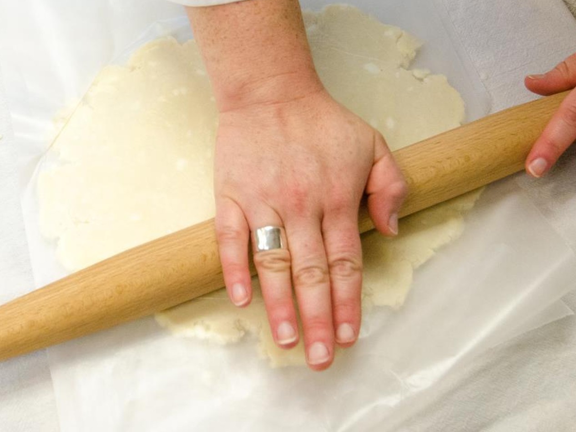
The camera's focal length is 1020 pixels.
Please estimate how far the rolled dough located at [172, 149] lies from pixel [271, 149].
0.092 metres
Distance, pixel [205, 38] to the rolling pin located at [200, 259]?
0.130 metres
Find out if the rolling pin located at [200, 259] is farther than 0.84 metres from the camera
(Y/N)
N
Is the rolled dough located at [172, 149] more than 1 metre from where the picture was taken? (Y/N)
N
